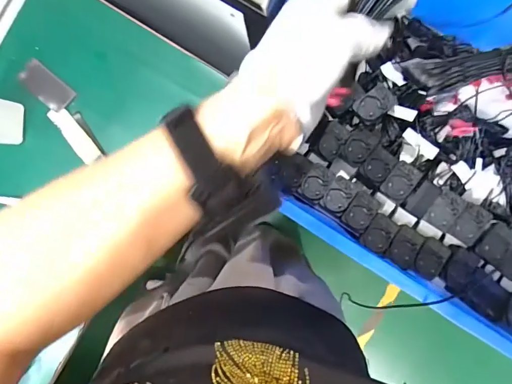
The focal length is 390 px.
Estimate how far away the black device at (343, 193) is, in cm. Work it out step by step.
Edge pixels: (350, 181), (327, 212)
True size ~ 6.1 cm
Size in the image = sqrt((350 - 327)**2 + (212 - 181)**2) = 39 px
Distance from the camera = focal length * true size / size in the image = 390 * 6.1 / 39 = 61.0 cm
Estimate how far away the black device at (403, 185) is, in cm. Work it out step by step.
Edge pixels: (412, 165), (388, 198)
True size ~ 6.1 cm
Size in the image = sqrt((412 - 388)**2 + (198 - 165)**2) = 41 px
Distance from the camera = focal length * true size / size in the image = 390 * 6.1 / 41 = 58.0 cm
